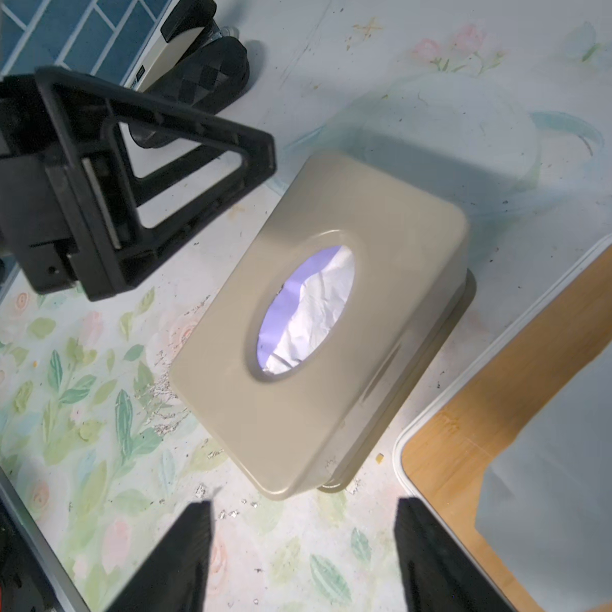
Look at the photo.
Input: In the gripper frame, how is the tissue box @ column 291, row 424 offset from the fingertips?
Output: 0.1 in left / 1.8 in down / 3.2 in forward
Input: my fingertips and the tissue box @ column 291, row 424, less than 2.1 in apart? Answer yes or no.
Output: no
